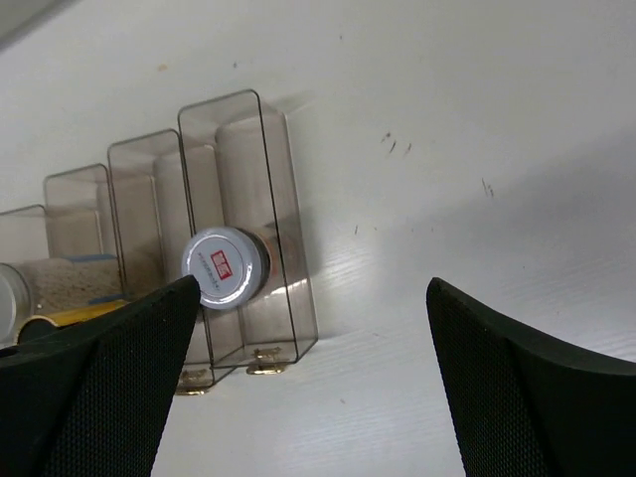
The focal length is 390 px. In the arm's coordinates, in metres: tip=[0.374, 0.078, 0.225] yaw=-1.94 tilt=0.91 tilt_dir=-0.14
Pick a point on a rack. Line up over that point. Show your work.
Rack: at (238, 139)
Going straight down, the gripper lands at: (388, 258)
Offset right in the picture ≈ -0.147 m
Offset up in the picture ≈ 0.118 m
Picture right, in the arm's axes = (cos(yaw), sin(yaw)) = (cos(-1.94), sin(-1.94)) = (-0.361, -0.933)
Picture up, in the arm's axes = (-sin(yaw), cos(yaw)) = (0.933, -0.361)
Move = offset right × picture right + offset up × picture up = -0.147 × (-0.361, -0.933) + 0.118 × (0.933, -0.361) = (0.163, 0.095) m
New position = tip + move = (0.374, 0.078) + (0.163, 0.095) = (0.537, 0.173) m
Distance to move = √(0.163² + 0.095²) = 0.189 m
Lined up already (within 0.02 m)? 0.189 ≥ 0.02, so no
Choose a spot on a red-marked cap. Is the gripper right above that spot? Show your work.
Red-marked cap: at (226, 267)
Going straight down, the gripper lands at: (388, 258)
Offset right in the picture ≈ -0.105 m
Offset up in the picture ≈ -0.003 m
Picture right, in the arm's axes = (cos(yaw), sin(yaw)) = (cos(-1.94), sin(-1.94)) = (-0.361, -0.933)
Picture up, in the arm's axes = (-sin(yaw), cos(yaw)) = (0.933, -0.361)
Move = offset right × picture right + offset up × picture up = -0.105 × (-0.361, -0.933) + (-0.003) × (0.933, -0.361) = (0.035, 0.099) m
New position = tip + move = (0.374, 0.078) + (0.035, 0.099) = (0.409, 0.177) m
Distance to move = √(0.035² + 0.099²) = 0.105 m
Lined up (within 0.02 m)? 0.105 ≥ 0.02, so no
